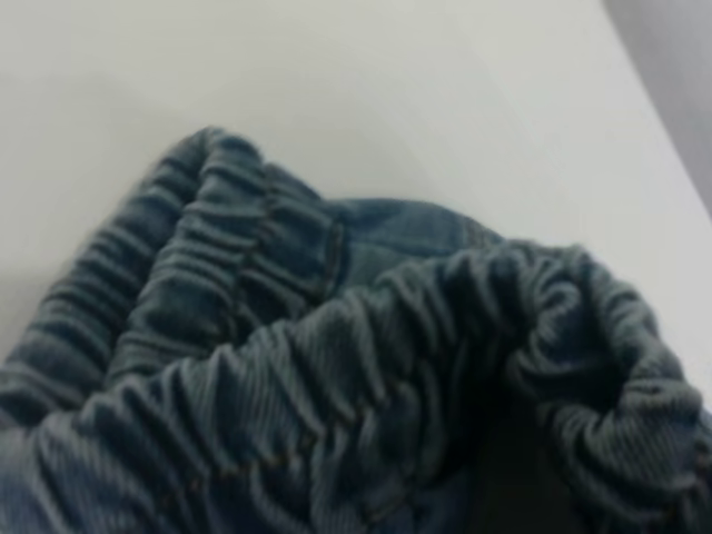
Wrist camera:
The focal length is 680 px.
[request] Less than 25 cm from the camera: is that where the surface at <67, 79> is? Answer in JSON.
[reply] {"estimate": true}
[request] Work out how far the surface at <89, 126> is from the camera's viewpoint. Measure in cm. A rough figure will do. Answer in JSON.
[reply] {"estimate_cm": 13}
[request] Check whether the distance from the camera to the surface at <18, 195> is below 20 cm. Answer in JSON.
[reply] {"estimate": true}
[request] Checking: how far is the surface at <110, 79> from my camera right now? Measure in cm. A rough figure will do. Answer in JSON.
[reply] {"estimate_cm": 14}
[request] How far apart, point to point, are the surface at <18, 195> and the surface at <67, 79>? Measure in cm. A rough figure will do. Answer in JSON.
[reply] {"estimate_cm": 3}
